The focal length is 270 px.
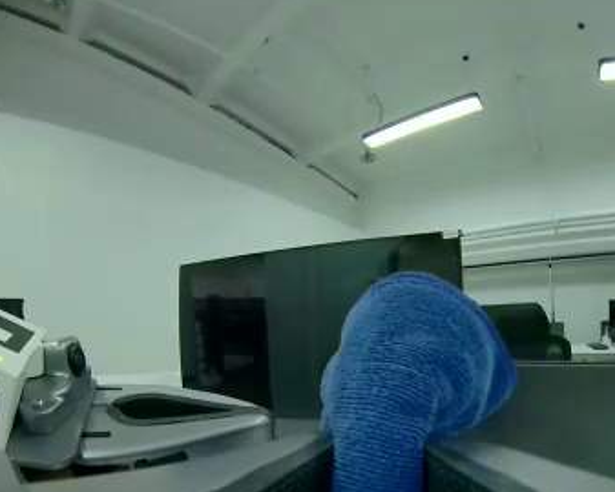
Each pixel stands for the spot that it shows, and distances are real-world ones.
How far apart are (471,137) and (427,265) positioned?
3527 millimetres

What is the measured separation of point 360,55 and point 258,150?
5.306 feet

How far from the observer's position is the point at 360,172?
433.6 cm

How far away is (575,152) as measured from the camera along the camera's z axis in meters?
2.138

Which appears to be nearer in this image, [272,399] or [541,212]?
[272,399]

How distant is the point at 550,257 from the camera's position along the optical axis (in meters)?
2.444

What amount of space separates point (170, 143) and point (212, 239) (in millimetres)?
1049

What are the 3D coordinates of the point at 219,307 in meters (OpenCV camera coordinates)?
(-0.184, 0.122, 0.569)

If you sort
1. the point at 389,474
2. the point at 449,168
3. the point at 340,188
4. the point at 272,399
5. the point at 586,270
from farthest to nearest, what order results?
1. the point at 340,188
2. the point at 449,168
3. the point at 586,270
4. the point at 272,399
5. the point at 389,474

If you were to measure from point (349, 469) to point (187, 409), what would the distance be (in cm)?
11.6

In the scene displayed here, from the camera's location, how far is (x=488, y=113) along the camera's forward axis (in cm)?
262.3

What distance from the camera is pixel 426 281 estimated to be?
0.111 m

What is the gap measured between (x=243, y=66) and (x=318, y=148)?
1466 mm

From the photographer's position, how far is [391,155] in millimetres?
3787

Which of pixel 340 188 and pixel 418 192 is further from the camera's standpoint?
pixel 340 188

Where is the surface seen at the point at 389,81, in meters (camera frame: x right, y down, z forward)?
(0.774, -1.764, 2.671)

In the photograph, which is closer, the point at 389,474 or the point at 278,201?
the point at 389,474

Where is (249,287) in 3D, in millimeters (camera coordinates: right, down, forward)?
(-113, 76, 533)

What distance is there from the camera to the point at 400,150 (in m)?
3.650

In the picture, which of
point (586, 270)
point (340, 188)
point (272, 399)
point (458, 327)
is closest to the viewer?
point (458, 327)

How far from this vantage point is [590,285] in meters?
2.026

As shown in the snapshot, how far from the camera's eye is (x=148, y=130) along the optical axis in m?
2.576

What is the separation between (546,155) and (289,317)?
3.544 metres
